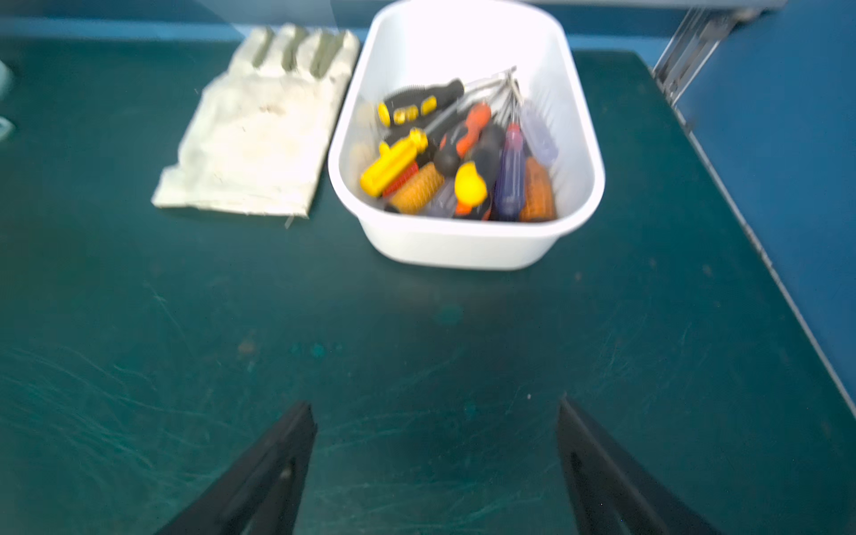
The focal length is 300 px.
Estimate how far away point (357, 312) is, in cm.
20.6
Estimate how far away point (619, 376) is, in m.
0.189
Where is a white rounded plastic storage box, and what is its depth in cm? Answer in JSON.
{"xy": [426, 45], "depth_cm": 29.7}
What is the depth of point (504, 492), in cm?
15.8
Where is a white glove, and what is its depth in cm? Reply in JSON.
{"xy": [260, 130], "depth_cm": 27.8}
